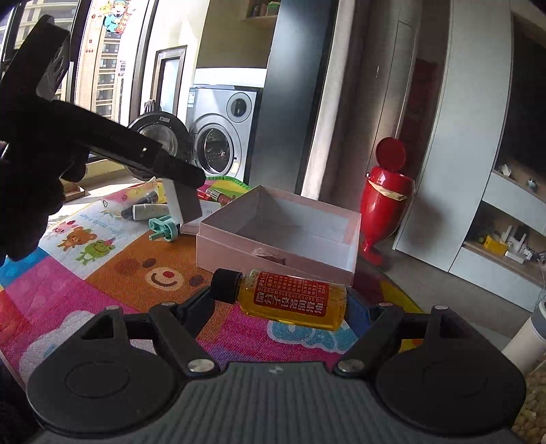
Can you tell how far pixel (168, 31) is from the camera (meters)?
1.496m
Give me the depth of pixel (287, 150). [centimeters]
133.4cm
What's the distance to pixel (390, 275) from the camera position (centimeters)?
137.5cm
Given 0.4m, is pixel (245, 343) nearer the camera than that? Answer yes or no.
yes
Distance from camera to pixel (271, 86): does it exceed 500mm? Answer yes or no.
yes
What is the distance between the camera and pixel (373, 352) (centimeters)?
6.1cm
